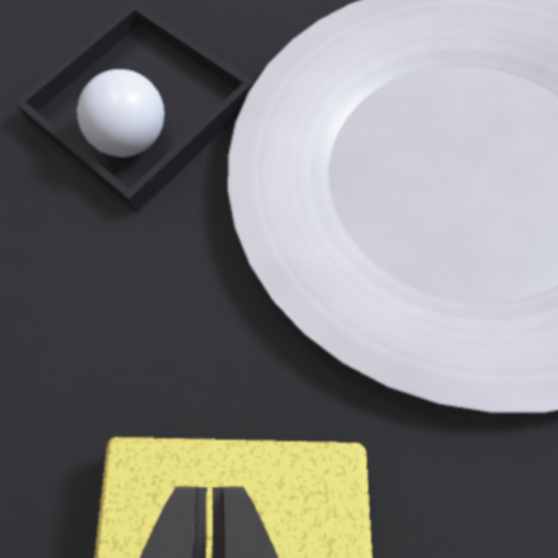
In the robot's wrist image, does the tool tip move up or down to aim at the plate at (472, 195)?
up
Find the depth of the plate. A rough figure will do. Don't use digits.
twenty-nine centimetres
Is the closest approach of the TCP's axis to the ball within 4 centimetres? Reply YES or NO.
NO
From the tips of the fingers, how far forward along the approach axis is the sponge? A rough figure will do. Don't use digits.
seven centimetres
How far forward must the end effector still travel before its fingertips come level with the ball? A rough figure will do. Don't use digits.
eighteen centimetres
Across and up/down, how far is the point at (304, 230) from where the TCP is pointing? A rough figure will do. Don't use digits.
right four centimetres; up one centimetre
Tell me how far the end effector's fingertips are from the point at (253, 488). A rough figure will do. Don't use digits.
nine centimetres
